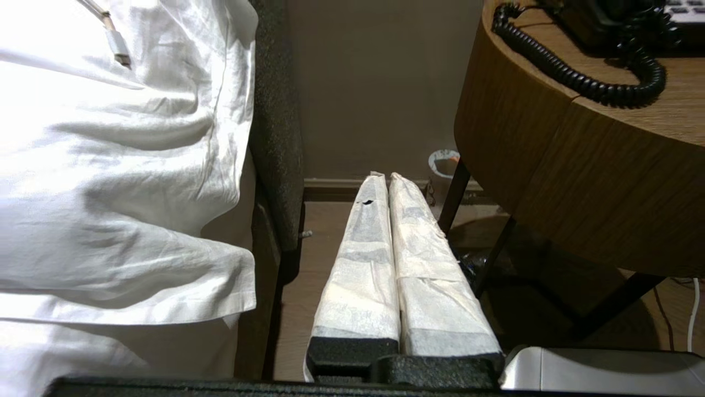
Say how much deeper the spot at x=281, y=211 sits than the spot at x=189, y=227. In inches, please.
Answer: 14.2 inches
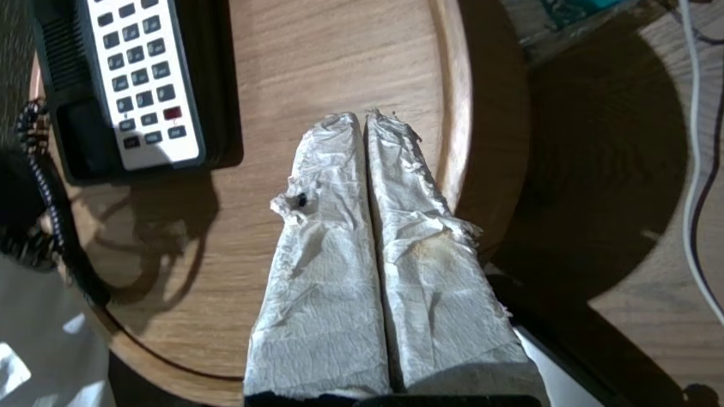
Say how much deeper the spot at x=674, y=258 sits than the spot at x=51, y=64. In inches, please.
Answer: 16.1 inches
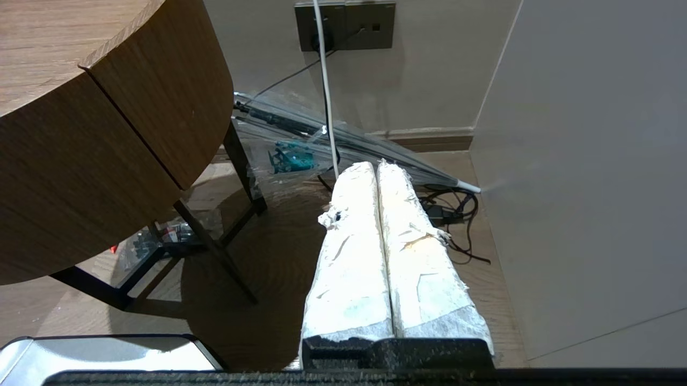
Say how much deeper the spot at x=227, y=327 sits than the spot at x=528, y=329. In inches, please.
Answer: 4.5 inches
